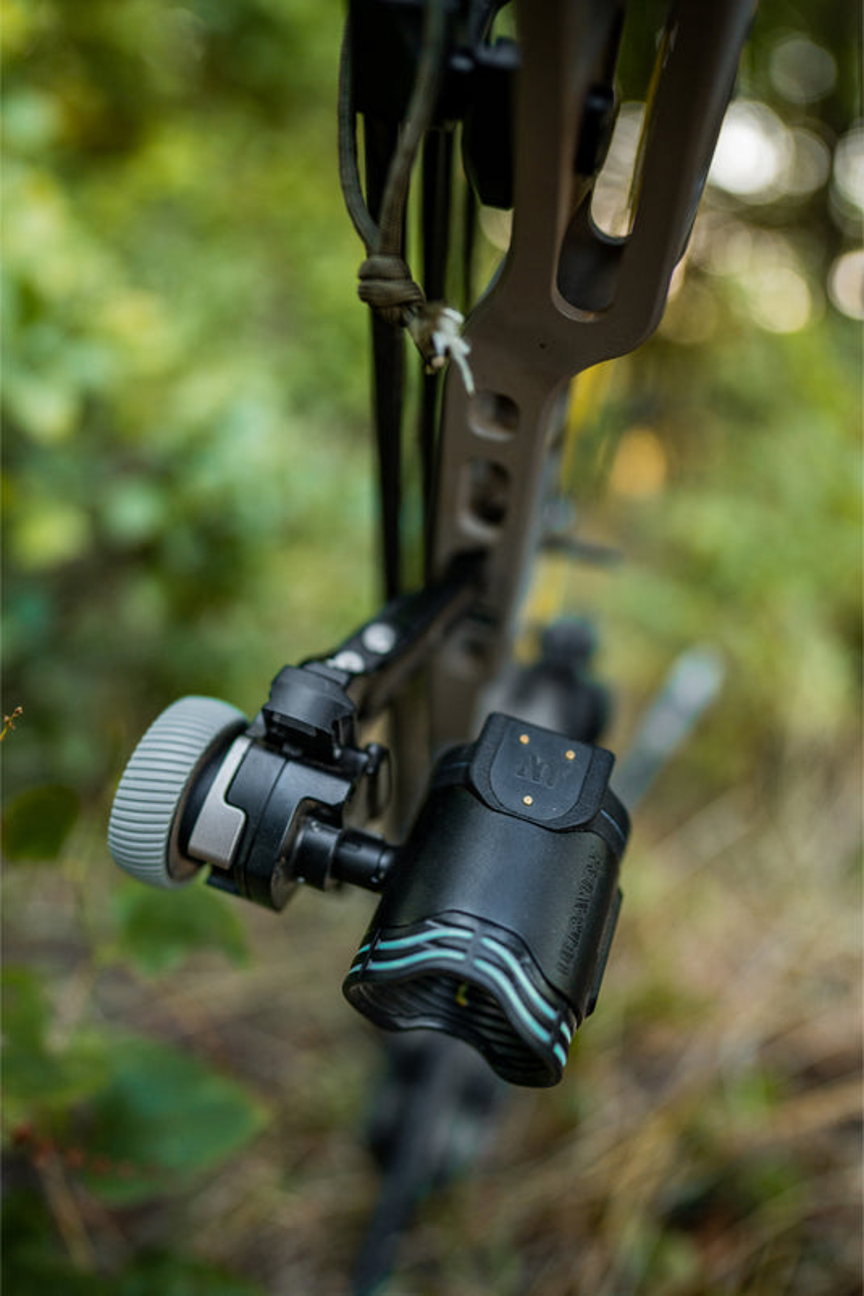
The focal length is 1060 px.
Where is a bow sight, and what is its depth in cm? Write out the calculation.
Location: (452, 871)
Opposite edges: (167, 711), (603, 954)
Span in the image = √((603 − 167)² + (954 − 711)²) = 499 px
Physical span ≈ 12.2 cm
Distance from the camera = focal length × physical span ÷ span in the image = 1060 × 12.2 ÷ 499 = 25.9 cm
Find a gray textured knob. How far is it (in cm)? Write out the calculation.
Location: (165, 789)
Opposite edges: (133, 876), (201, 698)
Span in the image = √((201 − 133)² + (876 − 698)²) = 191 px
Physical span ≈ 4.6 cm
Distance from the camera = focal length × physical span ÷ span in the image = 1060 × 4.6 ÷ 191 = 25.5 cm
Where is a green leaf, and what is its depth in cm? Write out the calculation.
Location: (163, 1122)
Opposite edges: (88, 1164), (238, 1085)
Span in the image = √((238 − 88)² + (1164 − 1085)²) = 170 px
Physical span ≈ 5.8 cm
Distance from the camera = focal length × physical span ÷ span in the image = 1060 × 5.8 ÷ 170 = 36.2 cm
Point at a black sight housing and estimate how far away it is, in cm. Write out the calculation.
Location: (499, 902)
Opposite edges: (461, 1038), (548, 731)
Span in the image = √((548 − 461)² + (1038 − 731)²) = 319 px
Physical span ≈ 7.5 cm
Distance from the camera = focal length × physical span ÷ span in the image = 1060 × 7.5 ÷ 319 = 24.9 cm
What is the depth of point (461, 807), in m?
0.260
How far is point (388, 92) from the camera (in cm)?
24.6
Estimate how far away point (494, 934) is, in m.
0.238
